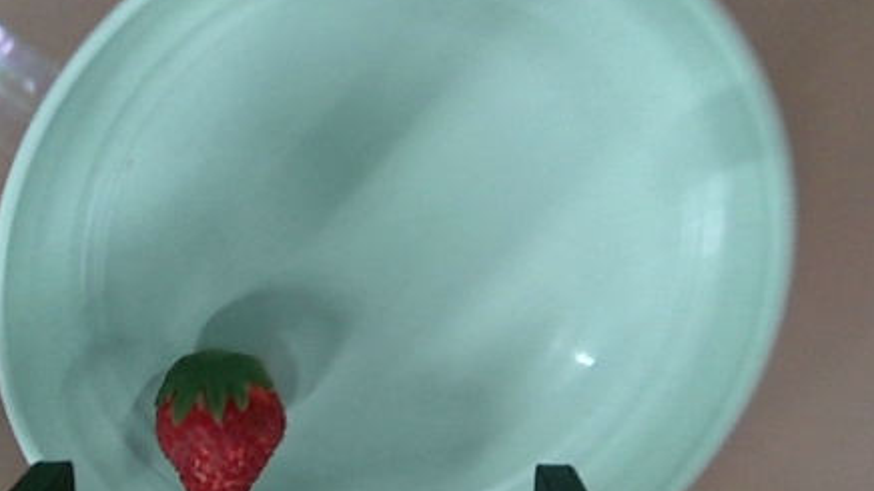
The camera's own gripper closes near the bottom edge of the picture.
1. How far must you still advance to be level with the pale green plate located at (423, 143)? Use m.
0.042 meters.
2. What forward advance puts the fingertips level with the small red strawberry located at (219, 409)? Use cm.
1.7 centimeters.
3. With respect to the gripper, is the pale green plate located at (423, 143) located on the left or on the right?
Right.
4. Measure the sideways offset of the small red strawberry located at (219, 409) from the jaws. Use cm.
2.2 centimeters left.
